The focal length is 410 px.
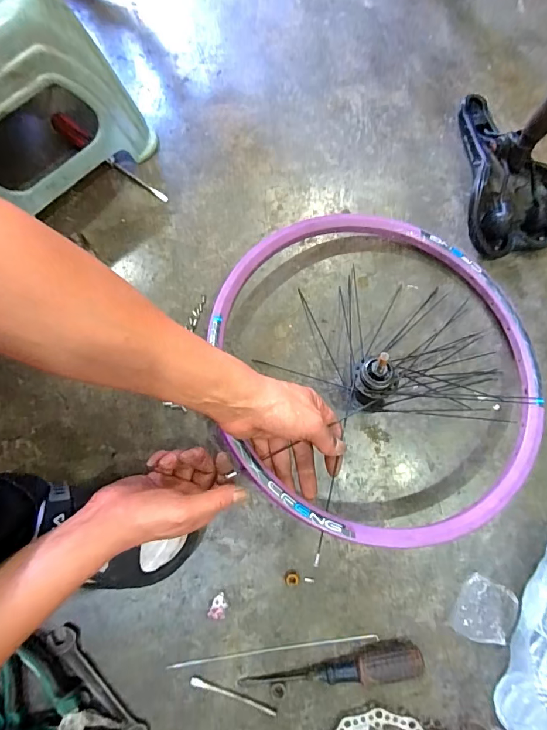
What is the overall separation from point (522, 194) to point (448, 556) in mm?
509

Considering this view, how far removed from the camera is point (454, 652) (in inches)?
19.58

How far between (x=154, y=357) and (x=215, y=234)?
348mm

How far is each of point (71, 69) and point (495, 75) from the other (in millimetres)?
629

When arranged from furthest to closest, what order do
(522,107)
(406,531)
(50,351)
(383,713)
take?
(522,107) > (383,713) > (406,531) > (50,351)

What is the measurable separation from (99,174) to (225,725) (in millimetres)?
747

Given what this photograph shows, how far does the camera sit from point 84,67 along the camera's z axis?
0.471 metres

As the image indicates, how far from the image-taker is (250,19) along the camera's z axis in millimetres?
657

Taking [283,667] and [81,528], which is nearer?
[81,528]

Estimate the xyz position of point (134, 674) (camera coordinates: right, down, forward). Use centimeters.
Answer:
(-16.2, 36.2, 49.9)

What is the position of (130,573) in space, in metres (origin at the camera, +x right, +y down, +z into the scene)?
(-0.160, 0.234, 0.475)

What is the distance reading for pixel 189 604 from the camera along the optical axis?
51.5 centimetres

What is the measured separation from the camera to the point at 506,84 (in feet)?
2.045

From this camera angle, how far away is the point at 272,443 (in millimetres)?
431

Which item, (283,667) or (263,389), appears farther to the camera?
(283,667)

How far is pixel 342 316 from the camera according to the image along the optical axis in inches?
22.44

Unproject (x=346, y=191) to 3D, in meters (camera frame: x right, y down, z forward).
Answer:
(0.113, -0.265, 0.603)

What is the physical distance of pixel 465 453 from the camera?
0.535 meters

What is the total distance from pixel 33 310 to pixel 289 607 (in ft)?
1.486

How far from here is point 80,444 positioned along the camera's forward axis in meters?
0.546

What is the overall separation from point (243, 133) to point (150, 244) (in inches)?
8.89

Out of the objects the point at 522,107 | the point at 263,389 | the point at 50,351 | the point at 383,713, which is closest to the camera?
the point at 50,351

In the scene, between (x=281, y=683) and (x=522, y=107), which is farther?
(x=522, y=107)
